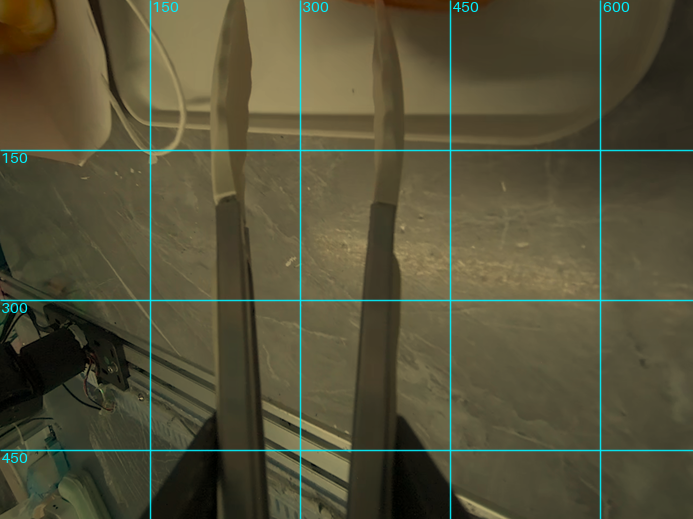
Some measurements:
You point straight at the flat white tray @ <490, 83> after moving 8 cm to the right and 7 cm up.
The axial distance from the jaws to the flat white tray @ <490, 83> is 10 cm.
